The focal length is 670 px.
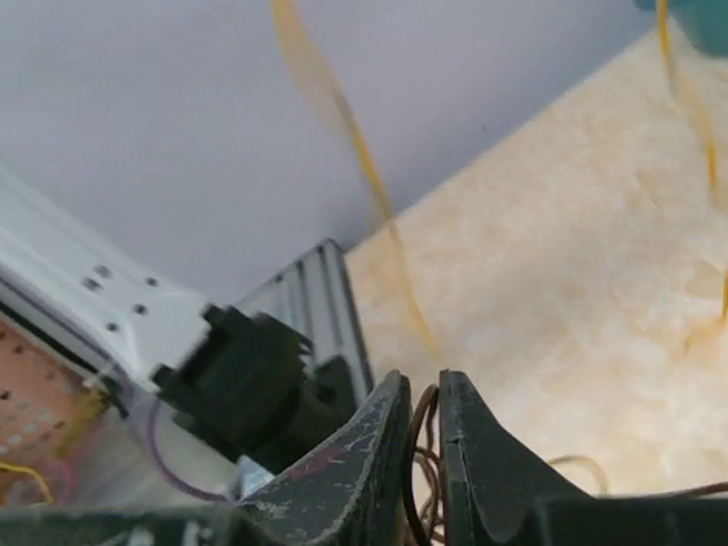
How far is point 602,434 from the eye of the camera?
37.4 centimetres

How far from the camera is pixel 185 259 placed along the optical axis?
0.77 meters

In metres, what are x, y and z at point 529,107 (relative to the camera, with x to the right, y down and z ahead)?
(0.183, -0.182, 0.722)

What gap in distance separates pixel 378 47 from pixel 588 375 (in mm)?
413

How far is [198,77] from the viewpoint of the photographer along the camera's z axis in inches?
26.33

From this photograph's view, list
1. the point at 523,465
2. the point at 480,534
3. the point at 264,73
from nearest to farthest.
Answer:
the point at 480,534 < the point at 523,465 < the point at 264,73

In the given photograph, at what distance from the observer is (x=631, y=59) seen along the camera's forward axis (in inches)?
24.75

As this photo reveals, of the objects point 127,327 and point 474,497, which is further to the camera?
point 127,327

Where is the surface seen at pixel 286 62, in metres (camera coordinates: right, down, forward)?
(-0.074, -0.206, 0.671)

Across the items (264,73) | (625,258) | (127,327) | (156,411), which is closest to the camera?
(127,327)

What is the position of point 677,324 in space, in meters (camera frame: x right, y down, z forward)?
(0.194, 0.032, 0.391)

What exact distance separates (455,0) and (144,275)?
426 mm

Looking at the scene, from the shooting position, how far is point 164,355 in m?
0.41

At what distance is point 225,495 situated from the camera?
562mm

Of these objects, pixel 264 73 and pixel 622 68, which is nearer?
pixel 622 68

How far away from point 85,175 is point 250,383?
15.05 inches

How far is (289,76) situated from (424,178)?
181 mm

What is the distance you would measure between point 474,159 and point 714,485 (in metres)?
0.45

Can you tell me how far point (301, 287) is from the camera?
0.73 m

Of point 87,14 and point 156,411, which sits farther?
point 156,411

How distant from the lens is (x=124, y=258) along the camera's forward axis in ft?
1.36

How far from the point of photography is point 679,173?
47.9 cm

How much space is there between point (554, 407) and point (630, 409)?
0.05 m
